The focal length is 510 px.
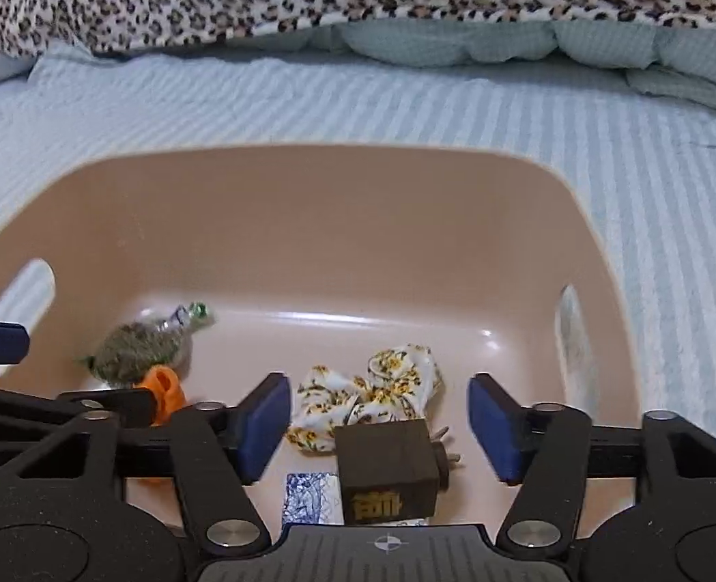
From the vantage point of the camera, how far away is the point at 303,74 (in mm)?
594

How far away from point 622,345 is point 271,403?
0.111 meters

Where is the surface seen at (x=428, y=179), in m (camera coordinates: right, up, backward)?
(0.036, 0.057, -0.255)

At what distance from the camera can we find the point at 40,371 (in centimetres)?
25.5

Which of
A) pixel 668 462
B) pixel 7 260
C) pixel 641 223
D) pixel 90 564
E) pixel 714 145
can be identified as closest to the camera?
pixel 90 564

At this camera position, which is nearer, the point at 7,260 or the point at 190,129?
the point at 7,260

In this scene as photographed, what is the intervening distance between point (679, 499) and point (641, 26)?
2.062ft

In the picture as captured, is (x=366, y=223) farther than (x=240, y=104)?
No

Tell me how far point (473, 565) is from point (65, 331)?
0.298m

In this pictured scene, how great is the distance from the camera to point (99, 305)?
0.306 meters

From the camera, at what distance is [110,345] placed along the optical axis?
0.286 metres

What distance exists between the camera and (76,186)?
0.889ft

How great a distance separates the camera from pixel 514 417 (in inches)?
3.83

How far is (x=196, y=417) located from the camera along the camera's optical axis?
3.69 inches

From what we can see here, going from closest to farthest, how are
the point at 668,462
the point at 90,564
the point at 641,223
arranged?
the point at 90,564 < the point at 668,462 < the point at 641,223

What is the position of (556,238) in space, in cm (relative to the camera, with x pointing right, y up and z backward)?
(9.2, 2.4, -22.2)

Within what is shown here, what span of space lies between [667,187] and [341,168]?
1.060ft

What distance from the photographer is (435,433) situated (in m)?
0.255

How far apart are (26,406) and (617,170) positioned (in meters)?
0.470

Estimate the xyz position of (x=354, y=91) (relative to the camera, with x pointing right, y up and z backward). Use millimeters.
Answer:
(-6, 234, -567)

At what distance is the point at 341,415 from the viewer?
0.786 feet

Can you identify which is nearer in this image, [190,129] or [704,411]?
[704,411]

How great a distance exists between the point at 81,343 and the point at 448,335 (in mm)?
230
